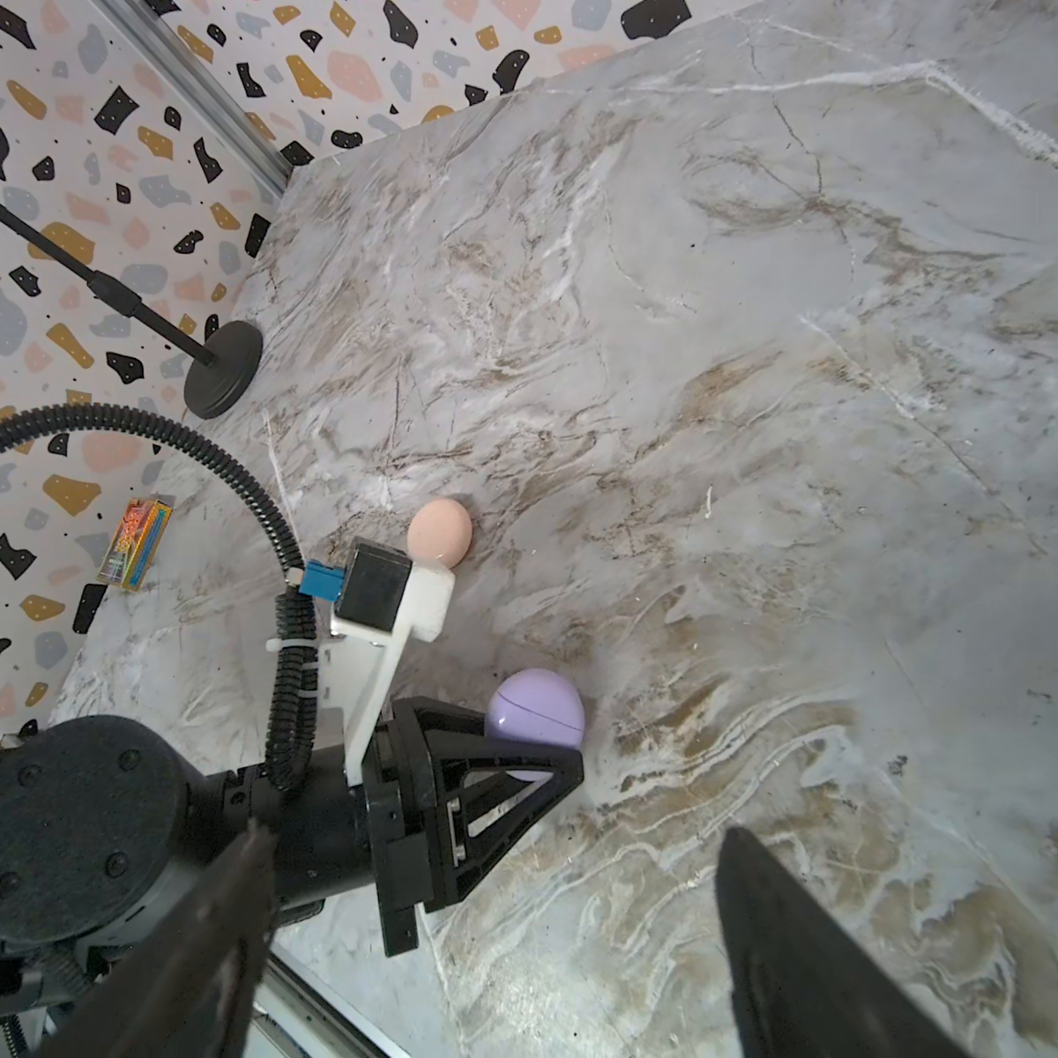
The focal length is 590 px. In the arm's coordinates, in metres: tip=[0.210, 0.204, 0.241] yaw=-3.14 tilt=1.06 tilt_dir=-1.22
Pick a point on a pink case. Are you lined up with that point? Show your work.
Pink case: at (441, 532)
Where the gripper would land if lowered vertically: (750, 861)
Gap right in the image: about -0.159 m
Gap up in the image: about 0.187 m
Image right, in the arm's axes = (cos(yaw), sin(yaw)) = (cos(-3.14), sin(-3.14)) = (-1.000, -0.002)
Image up, in the arm's axes = (-sin(yaw), cos(yaw)) = (0.002, -1.000)
Move = gap right * image right + gap up * image up = -0.159 * (-1.000, -0.002) + 0.187 * (0.002, -1.000) = (0.159, -0.187) m
New position = tip + move = (0.210, 0.204) + (0.159, -0.187) = (0.369, 0.017) m
Distance to move = sqrt(0.159^2 + (-0.187)^2) = 0.245 m
Lined up (within 0.02 m)? 0.245 >= 0.02, so no
